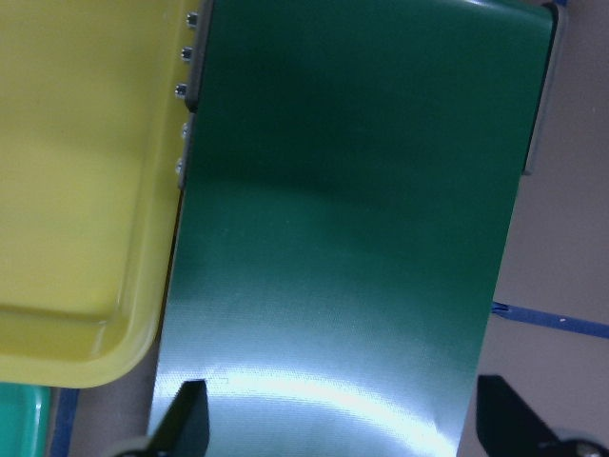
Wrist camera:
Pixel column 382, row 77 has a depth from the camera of 19.1 cm.
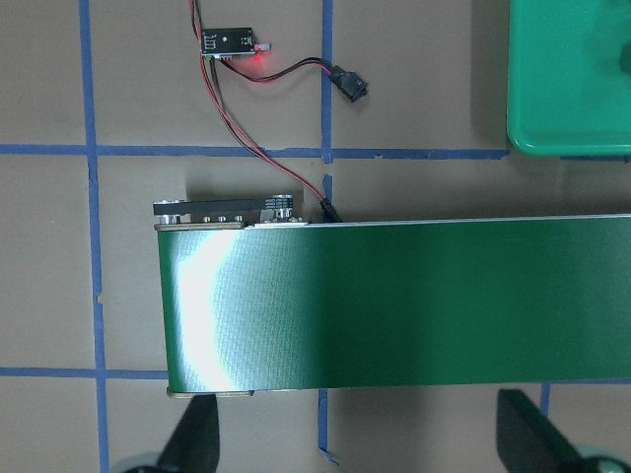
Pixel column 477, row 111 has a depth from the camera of 45.9 cm.
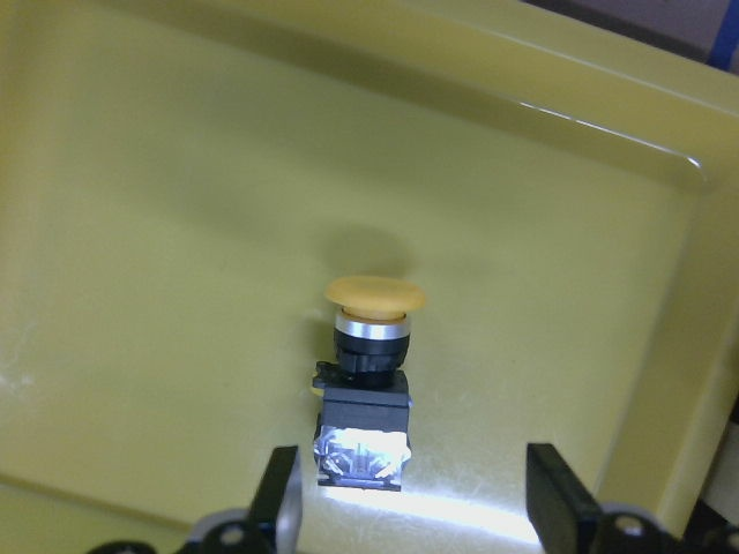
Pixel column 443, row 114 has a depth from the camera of 22.0 cm.
